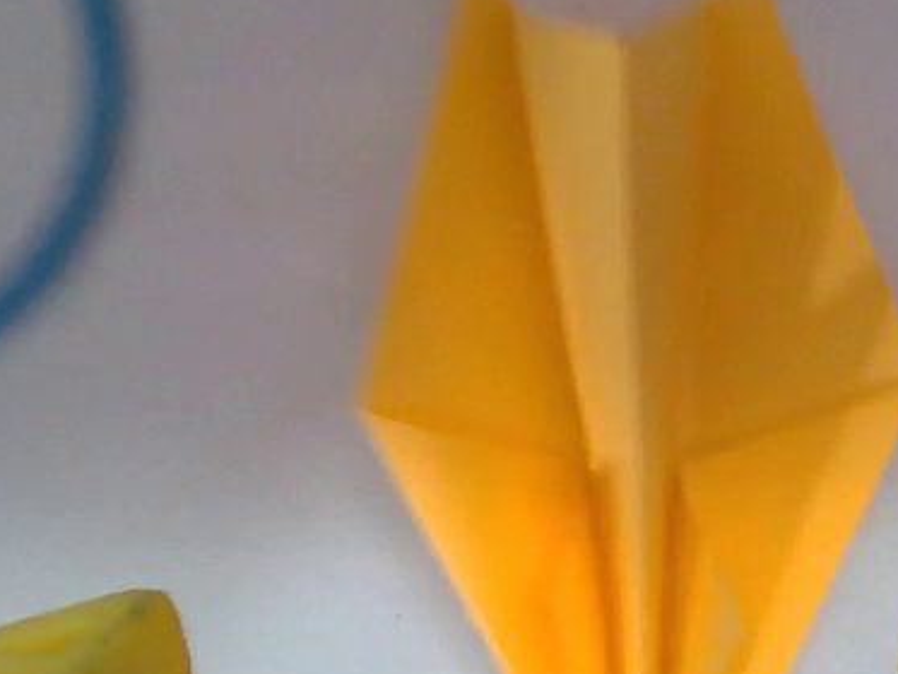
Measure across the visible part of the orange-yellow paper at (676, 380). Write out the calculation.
Actual span ≈ 11.9 cm
Opposite edges: (402, 493), (890, 293)
Span in pixels = √((890 - 402)² + (493 - 293)²) = 527 px
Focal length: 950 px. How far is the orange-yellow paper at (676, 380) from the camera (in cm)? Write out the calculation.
Distance from the camera = focal length · actual span / span in pixels = 950 · 11.9 / 527 = 21.5 cm
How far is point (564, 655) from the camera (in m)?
0.21
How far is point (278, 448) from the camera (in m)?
0.22
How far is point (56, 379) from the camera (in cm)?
21.8
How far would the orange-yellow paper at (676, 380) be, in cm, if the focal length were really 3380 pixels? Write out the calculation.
Distance from the camera = focal length · actual span / span in pixels = 3380 · 11.9 / 527 = 76.3 cm
